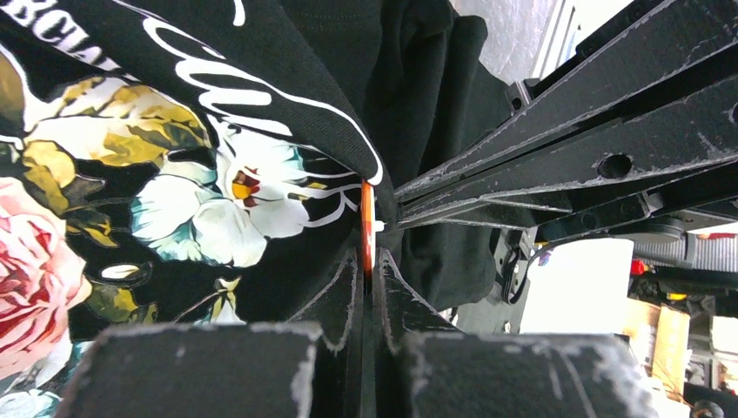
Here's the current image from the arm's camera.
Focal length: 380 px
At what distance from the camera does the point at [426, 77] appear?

24.7 cm

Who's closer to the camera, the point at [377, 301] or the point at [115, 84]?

the point at [377, 301]

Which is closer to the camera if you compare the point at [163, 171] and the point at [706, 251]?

the point at [163, 171]

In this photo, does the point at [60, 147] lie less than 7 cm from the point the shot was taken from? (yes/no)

no

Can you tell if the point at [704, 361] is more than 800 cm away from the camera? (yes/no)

no

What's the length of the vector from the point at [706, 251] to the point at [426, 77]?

444.6 cm

